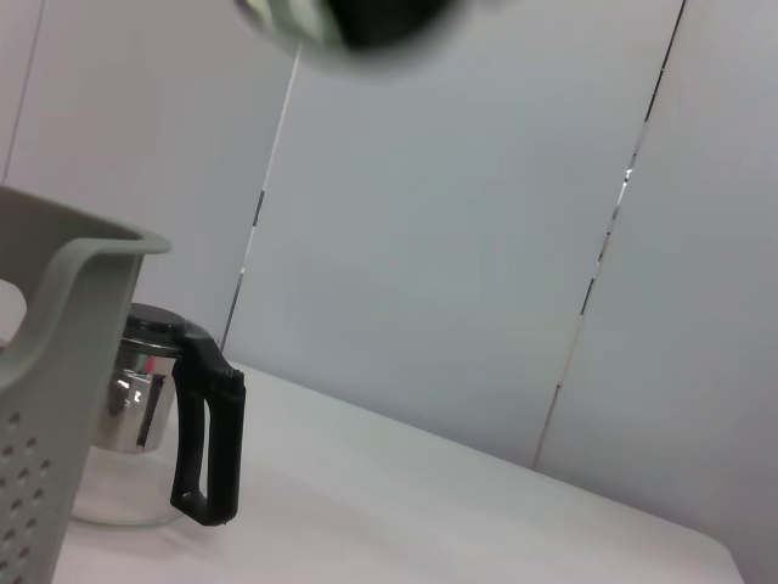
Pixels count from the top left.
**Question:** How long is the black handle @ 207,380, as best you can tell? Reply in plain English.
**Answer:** I'd say 111 mm.

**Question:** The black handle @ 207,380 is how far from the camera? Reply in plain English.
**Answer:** Depth: 435 mm.

